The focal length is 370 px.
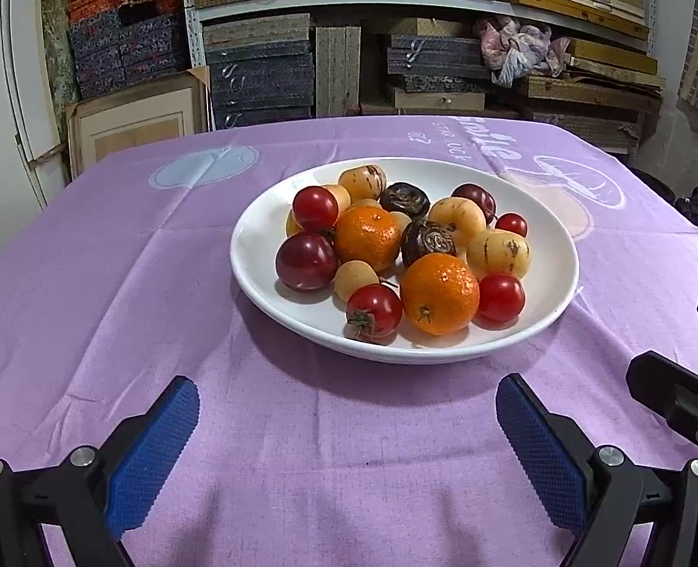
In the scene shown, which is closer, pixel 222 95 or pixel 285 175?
pixel 285 175

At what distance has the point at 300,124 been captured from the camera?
62.3 cm

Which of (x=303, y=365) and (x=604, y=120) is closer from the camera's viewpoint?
(x=303, y=365)

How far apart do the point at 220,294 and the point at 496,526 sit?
9.35 inches

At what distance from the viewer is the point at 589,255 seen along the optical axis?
0.966ft

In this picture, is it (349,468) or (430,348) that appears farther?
(430,348)

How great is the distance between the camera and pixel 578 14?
90.3 centimetres

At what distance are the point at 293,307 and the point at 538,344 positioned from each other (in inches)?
6.43

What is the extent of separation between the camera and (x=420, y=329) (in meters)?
0.224

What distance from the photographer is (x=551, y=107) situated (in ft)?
3.772

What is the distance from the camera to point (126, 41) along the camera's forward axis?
1.050m

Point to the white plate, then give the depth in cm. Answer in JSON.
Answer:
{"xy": [257, 255], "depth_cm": 26.7}

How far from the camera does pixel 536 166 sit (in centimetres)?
45.6

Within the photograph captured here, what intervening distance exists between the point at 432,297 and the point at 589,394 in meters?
0.119

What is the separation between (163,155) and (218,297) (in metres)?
0.425

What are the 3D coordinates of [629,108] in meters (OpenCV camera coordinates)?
(1.208, -0.737, 1.117)

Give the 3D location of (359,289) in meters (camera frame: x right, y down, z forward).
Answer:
(0.006, 0.004, 0.212)

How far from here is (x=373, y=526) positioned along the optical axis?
5.58 inches
